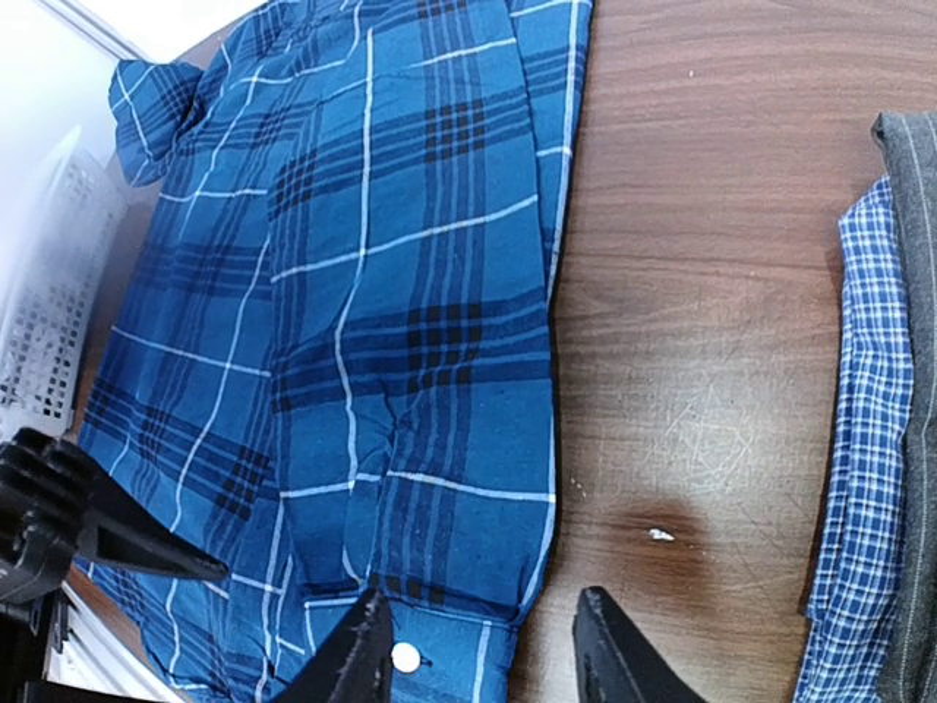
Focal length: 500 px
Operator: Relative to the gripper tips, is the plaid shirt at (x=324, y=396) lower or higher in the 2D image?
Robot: higher
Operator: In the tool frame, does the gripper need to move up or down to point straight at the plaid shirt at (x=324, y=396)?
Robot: down
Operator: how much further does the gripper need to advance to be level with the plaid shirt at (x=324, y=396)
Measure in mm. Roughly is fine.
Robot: about 140mm
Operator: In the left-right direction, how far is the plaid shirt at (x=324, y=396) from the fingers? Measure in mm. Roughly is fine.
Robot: left by 75mm
